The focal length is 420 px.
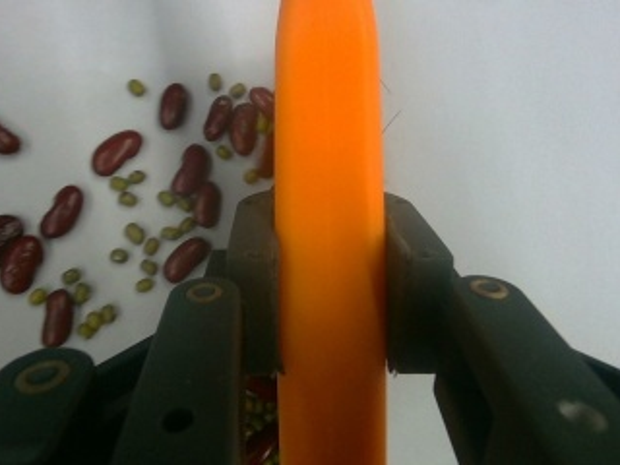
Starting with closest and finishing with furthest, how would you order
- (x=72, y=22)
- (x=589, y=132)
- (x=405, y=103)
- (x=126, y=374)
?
1. (x=126, y=374)
2. (x=72, y=22)
3. (x=405, y=103)
4. (x=589, y=132)

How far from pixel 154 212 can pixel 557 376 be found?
0.11m

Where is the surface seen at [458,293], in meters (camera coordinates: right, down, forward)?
(0.024, 0.010, 0.070)

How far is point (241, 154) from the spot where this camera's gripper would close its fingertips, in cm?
5.0

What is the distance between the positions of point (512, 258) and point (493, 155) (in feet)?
0.15

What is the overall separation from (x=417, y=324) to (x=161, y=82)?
10.9cm

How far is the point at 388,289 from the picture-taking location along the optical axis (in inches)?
2.96

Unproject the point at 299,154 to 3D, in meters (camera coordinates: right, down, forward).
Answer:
(-0.002, -0.013, 0.071)

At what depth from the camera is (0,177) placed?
0.11m

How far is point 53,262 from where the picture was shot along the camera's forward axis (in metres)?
0.12

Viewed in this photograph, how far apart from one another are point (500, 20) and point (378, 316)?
0.18m

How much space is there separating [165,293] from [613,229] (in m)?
0.21

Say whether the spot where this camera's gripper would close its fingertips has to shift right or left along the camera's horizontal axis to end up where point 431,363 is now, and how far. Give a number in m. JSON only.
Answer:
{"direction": "right", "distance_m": 0.019}

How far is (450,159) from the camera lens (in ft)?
0.57

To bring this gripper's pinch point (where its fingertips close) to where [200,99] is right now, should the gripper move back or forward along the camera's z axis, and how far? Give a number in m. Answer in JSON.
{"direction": "forward", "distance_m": 0.024}

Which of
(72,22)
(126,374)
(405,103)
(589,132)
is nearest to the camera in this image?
(126,374)

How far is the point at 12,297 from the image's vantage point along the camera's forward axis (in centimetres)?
11.2

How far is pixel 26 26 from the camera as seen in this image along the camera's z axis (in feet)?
0.39

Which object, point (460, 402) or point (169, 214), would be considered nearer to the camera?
point (460, 402)

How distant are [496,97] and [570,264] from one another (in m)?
0.08

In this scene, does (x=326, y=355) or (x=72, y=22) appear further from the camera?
(x=72, y=22)

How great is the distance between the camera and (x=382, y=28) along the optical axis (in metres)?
0.17

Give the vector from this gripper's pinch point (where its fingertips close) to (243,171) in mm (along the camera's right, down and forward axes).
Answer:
(-26, -27, 27)

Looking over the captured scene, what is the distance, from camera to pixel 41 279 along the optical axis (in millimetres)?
115

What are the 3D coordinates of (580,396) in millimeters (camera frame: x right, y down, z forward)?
(31, 19, 50)

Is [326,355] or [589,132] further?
[589,132]

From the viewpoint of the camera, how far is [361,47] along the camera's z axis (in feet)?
0.24
